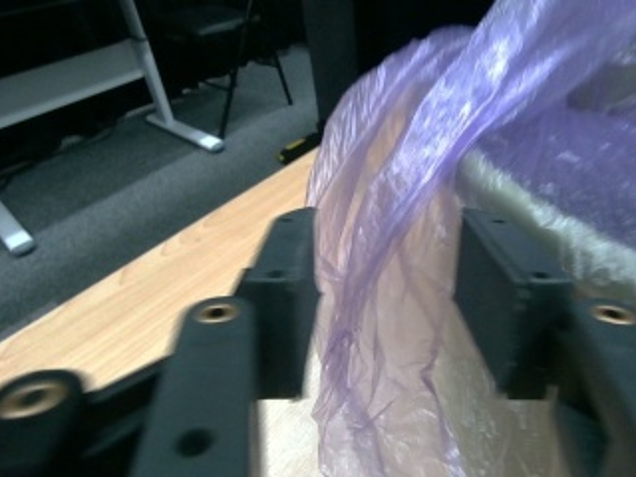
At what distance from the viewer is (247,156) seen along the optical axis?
1789mm

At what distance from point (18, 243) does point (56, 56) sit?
0.816m

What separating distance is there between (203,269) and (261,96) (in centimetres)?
199.4

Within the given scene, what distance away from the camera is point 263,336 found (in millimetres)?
82

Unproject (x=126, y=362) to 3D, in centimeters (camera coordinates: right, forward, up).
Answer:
(-13.3, 31.2, -8.7)

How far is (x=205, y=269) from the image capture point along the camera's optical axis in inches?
14.82

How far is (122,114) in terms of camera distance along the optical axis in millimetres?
2086

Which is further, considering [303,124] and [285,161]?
[303,124]

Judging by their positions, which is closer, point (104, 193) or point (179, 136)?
point (104, 193)

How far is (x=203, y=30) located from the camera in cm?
169.0

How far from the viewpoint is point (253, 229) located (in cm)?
41.3

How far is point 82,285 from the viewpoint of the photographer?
131.3cm

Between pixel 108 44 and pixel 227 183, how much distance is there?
32.79 inches

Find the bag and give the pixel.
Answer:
[400,179]

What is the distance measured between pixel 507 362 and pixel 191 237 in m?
0.368

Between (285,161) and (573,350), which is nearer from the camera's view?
(573,350)

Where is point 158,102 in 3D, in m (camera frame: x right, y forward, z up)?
(-0.692, 1.942, 0.595)

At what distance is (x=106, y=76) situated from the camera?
1.796m
